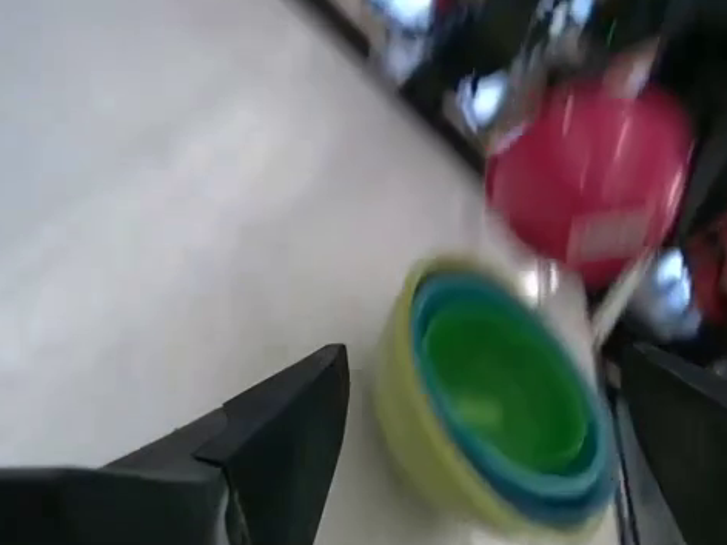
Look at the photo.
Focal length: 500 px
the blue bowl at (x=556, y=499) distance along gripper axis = 11 centimetres
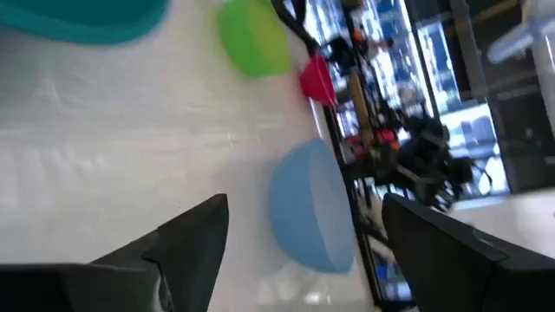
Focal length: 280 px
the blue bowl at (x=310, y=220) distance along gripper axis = 19 centimetres
